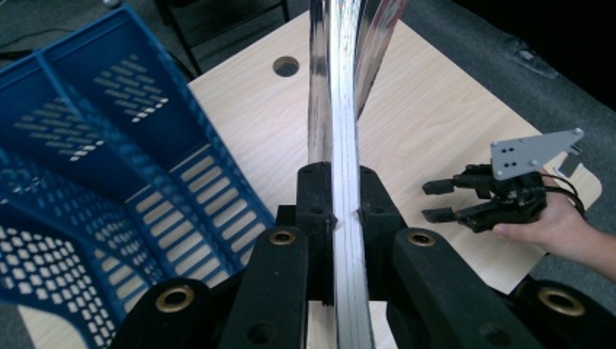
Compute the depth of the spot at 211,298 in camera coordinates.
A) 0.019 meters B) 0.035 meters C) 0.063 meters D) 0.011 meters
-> C)
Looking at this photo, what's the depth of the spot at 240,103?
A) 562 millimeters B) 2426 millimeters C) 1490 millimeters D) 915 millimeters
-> A)
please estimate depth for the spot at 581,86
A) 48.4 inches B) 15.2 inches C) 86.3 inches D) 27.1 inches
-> A)
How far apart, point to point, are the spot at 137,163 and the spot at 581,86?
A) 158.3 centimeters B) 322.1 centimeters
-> A)
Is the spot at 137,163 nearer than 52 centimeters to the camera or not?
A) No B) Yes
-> B)
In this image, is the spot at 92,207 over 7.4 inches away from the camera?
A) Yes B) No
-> A)
